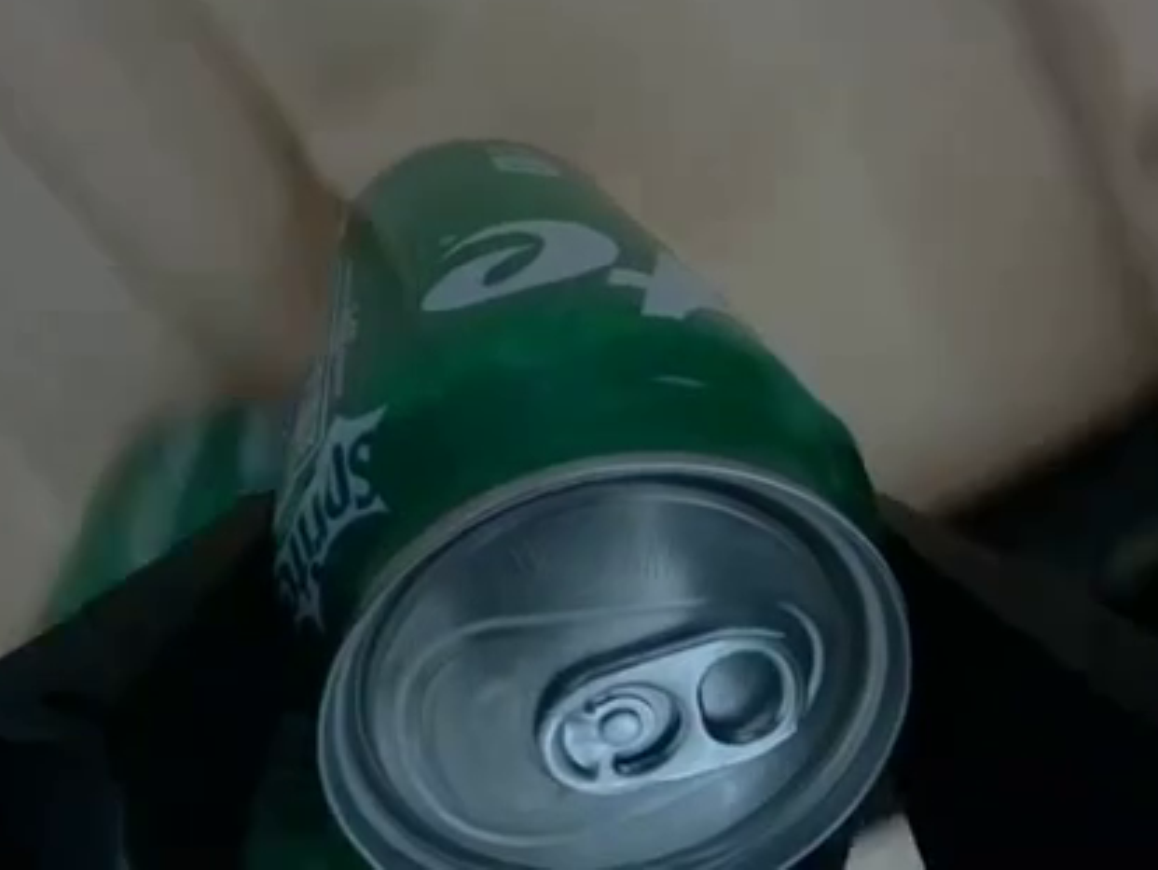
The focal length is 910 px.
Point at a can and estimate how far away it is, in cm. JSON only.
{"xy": [583, 574], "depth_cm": 7.5}
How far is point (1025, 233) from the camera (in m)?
0.20
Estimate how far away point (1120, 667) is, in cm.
6.3
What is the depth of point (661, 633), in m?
0.08
